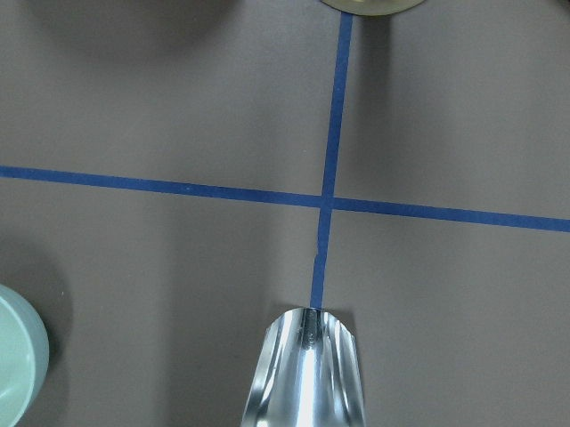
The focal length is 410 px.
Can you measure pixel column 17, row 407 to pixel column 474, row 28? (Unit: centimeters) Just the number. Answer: 49.7
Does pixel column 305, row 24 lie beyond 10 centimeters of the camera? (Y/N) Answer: Y
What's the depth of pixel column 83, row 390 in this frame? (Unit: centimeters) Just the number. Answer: 36.1
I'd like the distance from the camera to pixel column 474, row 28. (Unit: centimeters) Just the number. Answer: 33.3
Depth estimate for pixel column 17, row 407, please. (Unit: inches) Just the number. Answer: 13.8
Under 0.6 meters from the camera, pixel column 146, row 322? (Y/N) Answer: Y
